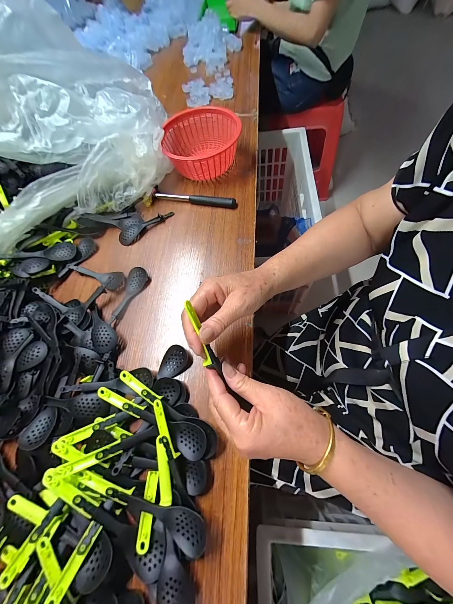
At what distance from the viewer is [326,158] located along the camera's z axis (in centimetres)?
116.7

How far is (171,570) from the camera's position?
263mm

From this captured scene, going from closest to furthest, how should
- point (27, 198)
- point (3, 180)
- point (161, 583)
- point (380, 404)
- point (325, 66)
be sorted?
1. point (161, 583)
2. point (380, 404)
3. point (27, 198)
4. point (3, 180)
5. point (325, 66)

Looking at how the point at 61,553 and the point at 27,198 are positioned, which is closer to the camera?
the point at 61,553

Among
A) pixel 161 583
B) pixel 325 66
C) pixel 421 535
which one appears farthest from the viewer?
pixel 325 66

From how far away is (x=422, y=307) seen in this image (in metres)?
0.222

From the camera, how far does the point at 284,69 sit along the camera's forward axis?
87.5 cm

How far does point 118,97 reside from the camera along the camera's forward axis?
1.415ft

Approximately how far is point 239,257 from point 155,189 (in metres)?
0.267

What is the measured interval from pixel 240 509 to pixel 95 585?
16.8 centimetres

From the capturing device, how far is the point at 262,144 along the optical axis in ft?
2.957

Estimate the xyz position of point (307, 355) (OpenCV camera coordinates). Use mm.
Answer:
(171, 112, 486)

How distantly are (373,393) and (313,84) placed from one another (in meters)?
1.140

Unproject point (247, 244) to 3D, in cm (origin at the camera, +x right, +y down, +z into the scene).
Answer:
(4.2, -11.5, 45.4)

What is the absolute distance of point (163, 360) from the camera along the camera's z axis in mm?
378

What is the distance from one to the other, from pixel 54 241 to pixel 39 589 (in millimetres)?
523

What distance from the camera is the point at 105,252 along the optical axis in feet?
1.600

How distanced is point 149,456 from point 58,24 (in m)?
0.841

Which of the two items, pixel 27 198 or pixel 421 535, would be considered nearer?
pixel 421 535

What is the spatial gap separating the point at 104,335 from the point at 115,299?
3.45 inches

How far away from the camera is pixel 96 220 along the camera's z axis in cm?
49.2

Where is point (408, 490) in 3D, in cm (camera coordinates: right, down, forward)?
(17.1, 17.7, 21.7)

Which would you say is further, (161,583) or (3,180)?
(3,180)
